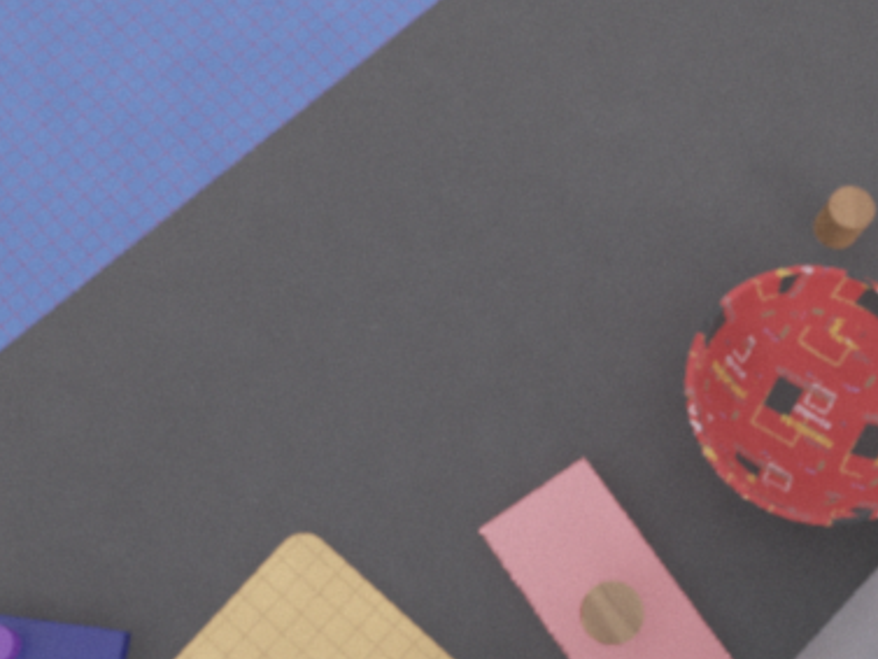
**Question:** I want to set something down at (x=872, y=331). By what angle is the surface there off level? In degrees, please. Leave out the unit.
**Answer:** 54

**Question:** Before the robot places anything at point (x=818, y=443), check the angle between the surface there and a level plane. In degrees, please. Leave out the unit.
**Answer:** 0

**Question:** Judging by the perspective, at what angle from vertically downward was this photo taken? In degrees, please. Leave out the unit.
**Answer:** 19

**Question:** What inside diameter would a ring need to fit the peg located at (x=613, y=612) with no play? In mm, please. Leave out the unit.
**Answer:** 31

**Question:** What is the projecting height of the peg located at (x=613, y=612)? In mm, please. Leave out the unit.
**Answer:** 10

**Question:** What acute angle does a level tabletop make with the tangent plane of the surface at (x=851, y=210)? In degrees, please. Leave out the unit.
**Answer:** 0

